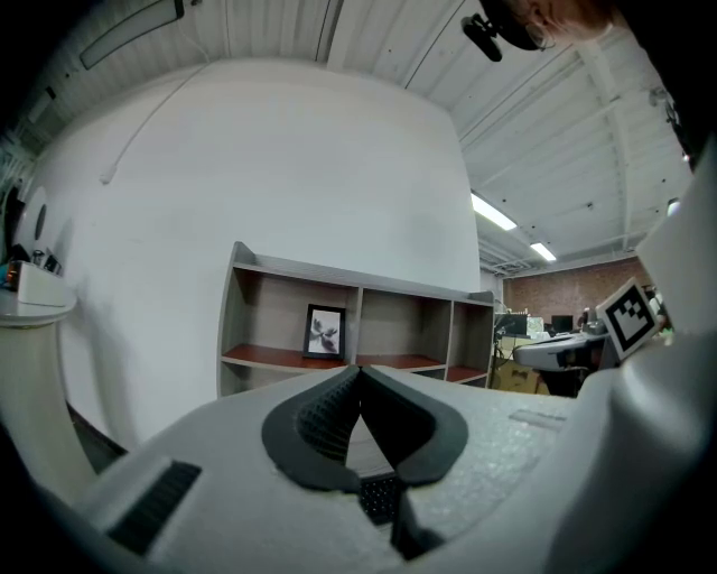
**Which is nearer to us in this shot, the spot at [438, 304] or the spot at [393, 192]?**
the spot at [438, 304]

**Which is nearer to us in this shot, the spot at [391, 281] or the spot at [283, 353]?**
the spot at [283, 353]

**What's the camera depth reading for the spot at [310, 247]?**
51.0 centimeters

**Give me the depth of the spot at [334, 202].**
54.9 centimeters

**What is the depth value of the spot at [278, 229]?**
48.4 centimeters

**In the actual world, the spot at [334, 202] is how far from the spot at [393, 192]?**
25.9 centimeters

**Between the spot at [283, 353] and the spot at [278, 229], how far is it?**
37.0 centimeters

